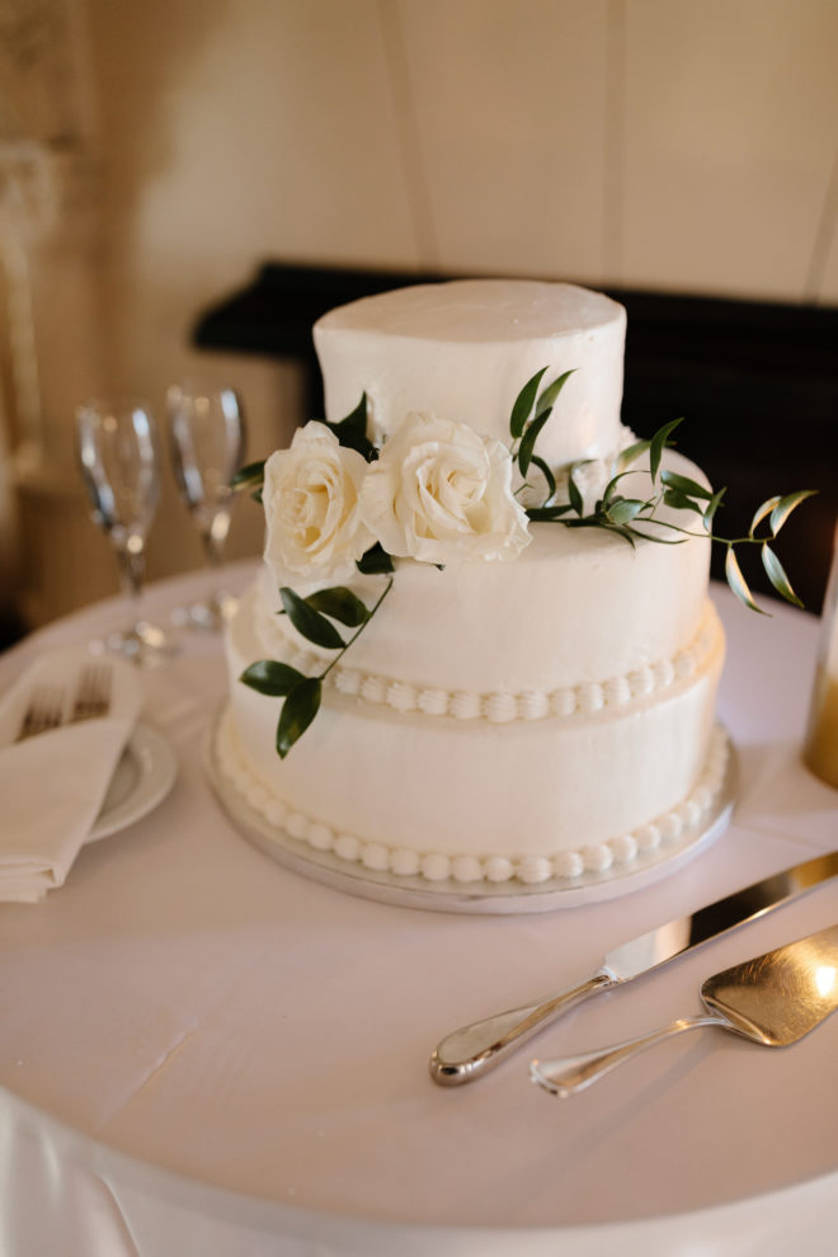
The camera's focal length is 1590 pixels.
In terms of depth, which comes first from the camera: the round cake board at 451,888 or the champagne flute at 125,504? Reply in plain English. The round cake board is the nearer one.
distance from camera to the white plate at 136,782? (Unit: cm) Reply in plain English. It's roughly 90.5cm from the lens.
